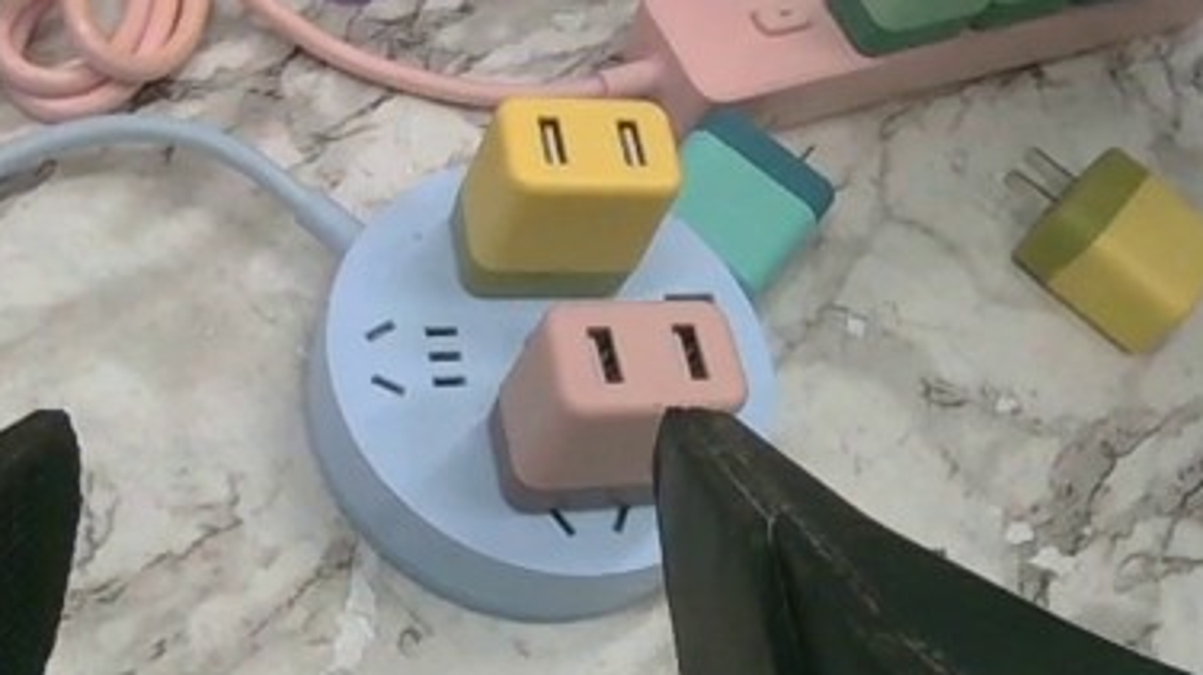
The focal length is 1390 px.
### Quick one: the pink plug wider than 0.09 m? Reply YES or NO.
NO.

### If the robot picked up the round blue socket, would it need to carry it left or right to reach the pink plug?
right

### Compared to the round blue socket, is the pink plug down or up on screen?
up

